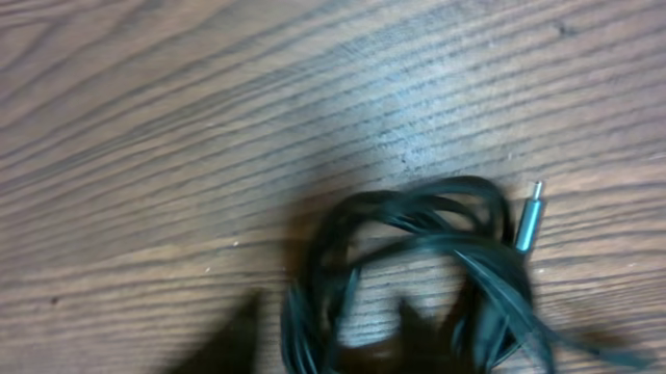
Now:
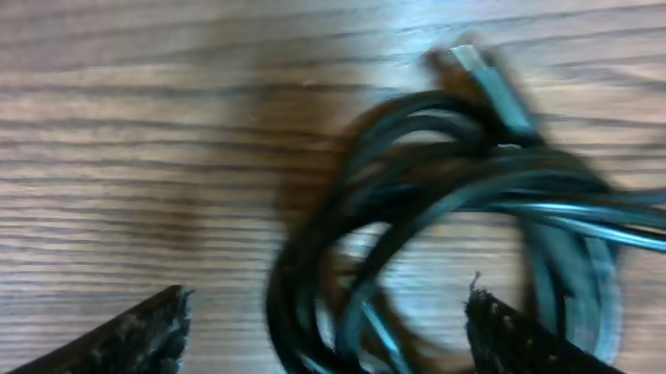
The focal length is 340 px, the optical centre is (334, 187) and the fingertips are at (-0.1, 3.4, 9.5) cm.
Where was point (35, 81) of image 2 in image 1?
[89, 268]
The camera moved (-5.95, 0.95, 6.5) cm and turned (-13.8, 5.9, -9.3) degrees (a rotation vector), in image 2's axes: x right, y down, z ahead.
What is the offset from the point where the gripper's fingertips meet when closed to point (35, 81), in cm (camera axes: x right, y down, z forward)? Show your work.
Same point in image 1: (89, 268)
Lens distortion: small
Without the rotation = (89, 268) rotated by (13.8, -5.9, 9.3) degrees = (32, 142)
Shift in y = 142 - 81 = 61 px
Pixels from centre = 142 - 187 = -45 px
Depth = (focal length × move down - pixels from centre × move ahead) / shift = (340 × 0.95 - (-45) × 6.5) / 61 = (323 - (-292.5)) / 61 = 615.5 / 61 = 10.1 cm
Right of the camera = (x - centre x) × depth / focal length = (35 - 334) × 10.1 / 340 = -8.9 cm
Down from the camera = (y - centre y) × depth / focal length = (81 - 187) × 10.1 / 340 = -3.1 cm
Offset = (right, down, depth) - fingertips = (-8.9, -3.1, 10.1) - (-0.1, 3.4, 9.5) = (-8.8, -6.5, 0.6) cm
Between the fingers? no
